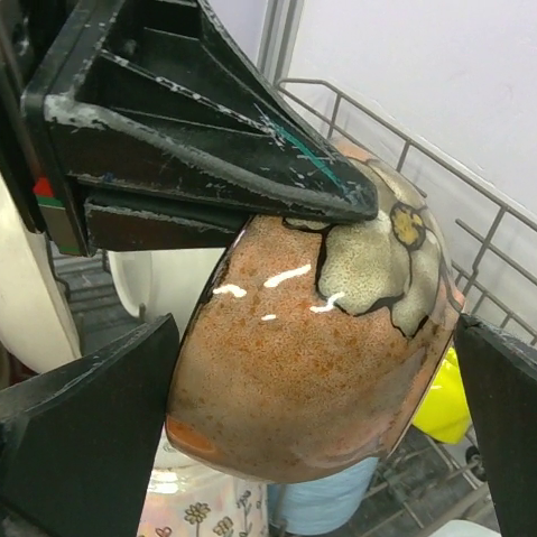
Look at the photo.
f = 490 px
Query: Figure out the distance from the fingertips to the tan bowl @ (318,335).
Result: 1.0in.
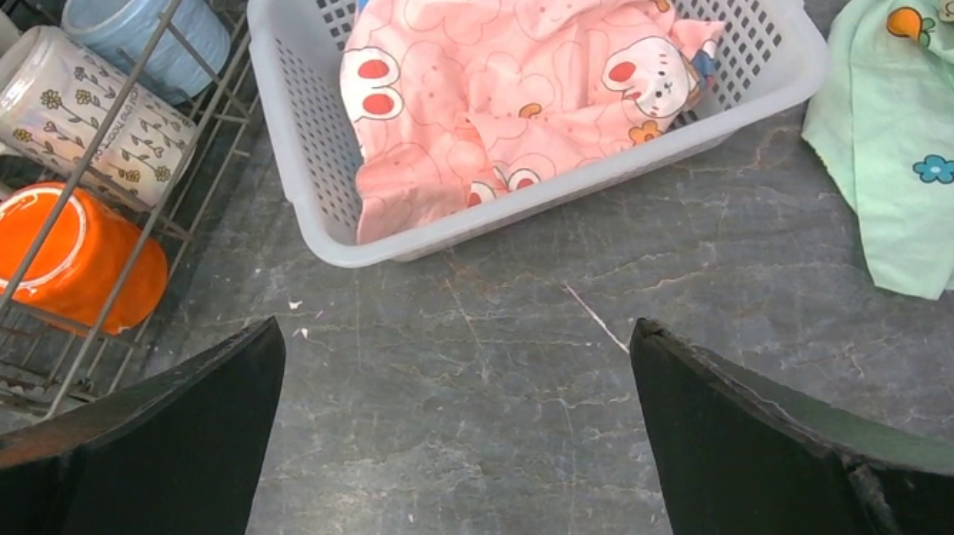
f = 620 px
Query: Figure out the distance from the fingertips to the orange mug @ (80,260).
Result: 13.3in.
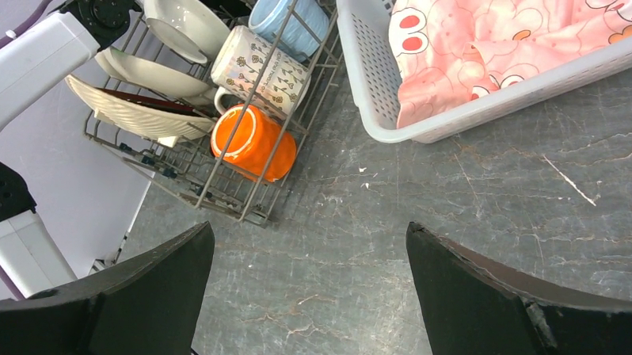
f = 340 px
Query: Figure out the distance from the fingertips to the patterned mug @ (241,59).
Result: 14.0in.
